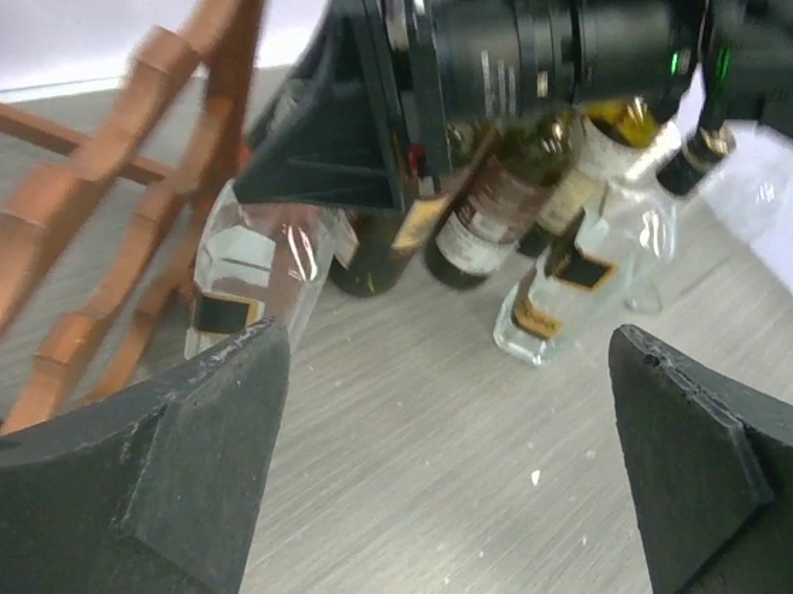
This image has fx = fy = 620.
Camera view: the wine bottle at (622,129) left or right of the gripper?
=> My answer: right.
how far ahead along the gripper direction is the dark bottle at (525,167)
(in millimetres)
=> 280 millimetres in the pointing direction.
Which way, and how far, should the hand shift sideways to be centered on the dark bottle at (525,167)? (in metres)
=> About 0.057 metres right, I think.
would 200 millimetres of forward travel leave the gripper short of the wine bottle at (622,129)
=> yes
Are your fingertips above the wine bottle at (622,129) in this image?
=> No.
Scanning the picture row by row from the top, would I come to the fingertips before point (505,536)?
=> Yes.
